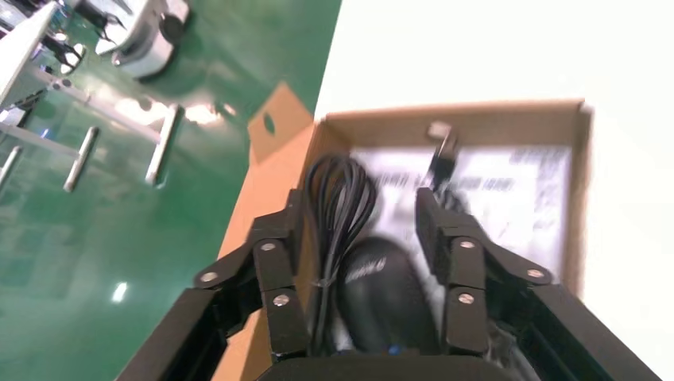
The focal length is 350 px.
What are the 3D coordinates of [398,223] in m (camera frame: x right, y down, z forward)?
(0.045, 0.021, 0.255)

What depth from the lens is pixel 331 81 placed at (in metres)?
0.336

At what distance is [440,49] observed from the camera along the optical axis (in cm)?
28.5

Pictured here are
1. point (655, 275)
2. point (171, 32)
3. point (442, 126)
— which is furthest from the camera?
point (171, 32)

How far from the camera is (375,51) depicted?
0.320 m

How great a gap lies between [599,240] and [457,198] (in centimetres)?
8.3

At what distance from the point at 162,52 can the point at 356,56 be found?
228.0 centimetres

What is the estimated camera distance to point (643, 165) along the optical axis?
19.4 cm

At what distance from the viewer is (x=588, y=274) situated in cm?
19.0

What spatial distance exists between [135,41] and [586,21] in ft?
7.850

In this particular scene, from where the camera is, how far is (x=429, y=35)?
0.971 feet

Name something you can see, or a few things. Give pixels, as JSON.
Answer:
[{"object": "power cord", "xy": [342, 199]}, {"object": "mouse", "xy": [382, 298]}]

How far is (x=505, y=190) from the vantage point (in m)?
0.227

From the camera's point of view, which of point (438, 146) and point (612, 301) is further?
point (438, 146)

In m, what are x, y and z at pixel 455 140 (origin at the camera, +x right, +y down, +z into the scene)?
(0.082, -0.039, 0.243)

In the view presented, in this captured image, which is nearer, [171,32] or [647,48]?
[647,48]

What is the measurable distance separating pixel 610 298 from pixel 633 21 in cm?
17.6

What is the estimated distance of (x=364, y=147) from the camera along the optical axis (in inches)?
11.41
